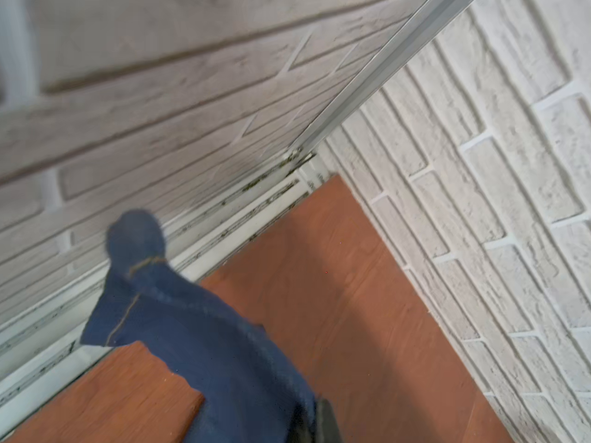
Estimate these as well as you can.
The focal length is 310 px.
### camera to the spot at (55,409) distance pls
0.299 m

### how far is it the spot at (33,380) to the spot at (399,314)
0.515 m

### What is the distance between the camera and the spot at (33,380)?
0.311 m

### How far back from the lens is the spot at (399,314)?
0.566 m

